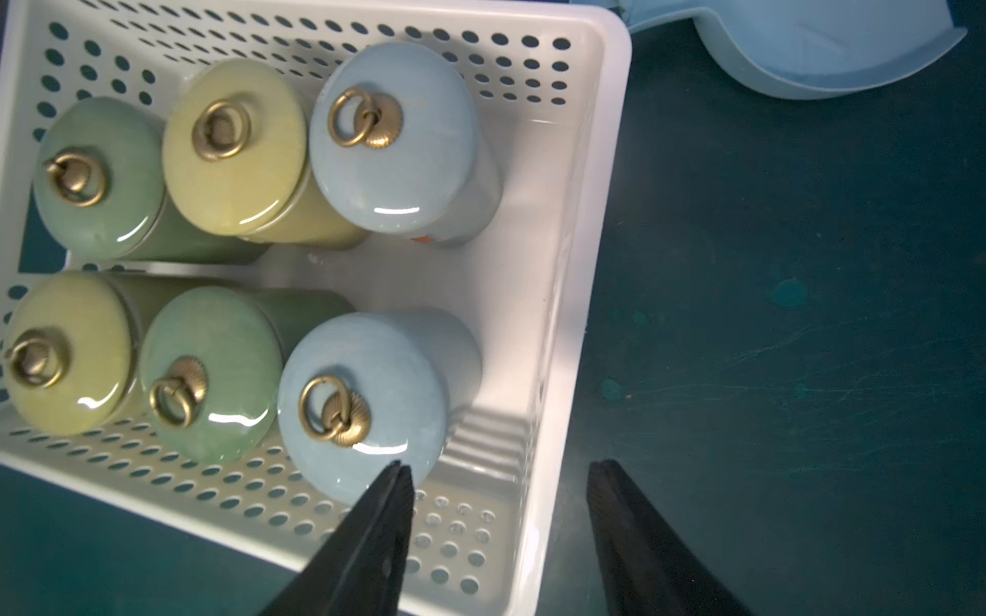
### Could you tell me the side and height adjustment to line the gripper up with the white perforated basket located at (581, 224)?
right by 1.5 inches; up by 1.8 inches

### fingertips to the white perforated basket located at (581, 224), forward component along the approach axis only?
3.3 inches

